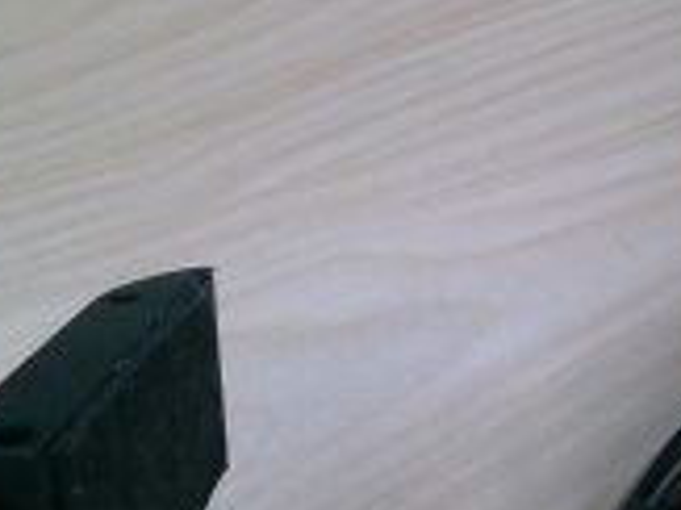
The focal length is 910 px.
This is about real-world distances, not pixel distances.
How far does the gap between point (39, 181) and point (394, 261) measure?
0.280 feet

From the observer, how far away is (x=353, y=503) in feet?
0.613

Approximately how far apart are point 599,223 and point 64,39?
5.76 inches

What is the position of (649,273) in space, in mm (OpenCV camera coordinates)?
(77, 4, 218)

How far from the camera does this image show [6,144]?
0.771 feet

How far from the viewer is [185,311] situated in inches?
3.96

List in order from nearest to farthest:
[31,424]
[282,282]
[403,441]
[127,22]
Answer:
[31,424]
[403,441]
[282,282]
[127,22]

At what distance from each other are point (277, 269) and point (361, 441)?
0.047 m

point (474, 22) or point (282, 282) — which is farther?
point (474, 22)

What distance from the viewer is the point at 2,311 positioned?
0.690 feet

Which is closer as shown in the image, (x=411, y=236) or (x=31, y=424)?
(x=31, y=424)

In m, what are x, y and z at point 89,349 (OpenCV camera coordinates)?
(-0.023, 0.009, 0.091)

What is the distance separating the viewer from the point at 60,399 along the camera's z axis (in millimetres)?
81

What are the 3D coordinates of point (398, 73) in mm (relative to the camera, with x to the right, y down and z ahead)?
(17, -49, 251)

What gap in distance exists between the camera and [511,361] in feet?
0.672

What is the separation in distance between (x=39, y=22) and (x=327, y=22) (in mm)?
75

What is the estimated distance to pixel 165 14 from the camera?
0.853 feet

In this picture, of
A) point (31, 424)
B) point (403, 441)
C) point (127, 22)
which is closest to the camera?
point (31, 424)

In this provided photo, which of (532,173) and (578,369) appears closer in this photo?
(578,369)

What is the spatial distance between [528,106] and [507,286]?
58 millimetres

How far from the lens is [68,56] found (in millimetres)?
251

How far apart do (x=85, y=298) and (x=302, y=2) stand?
0.350 feet

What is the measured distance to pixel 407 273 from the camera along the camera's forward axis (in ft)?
0.712
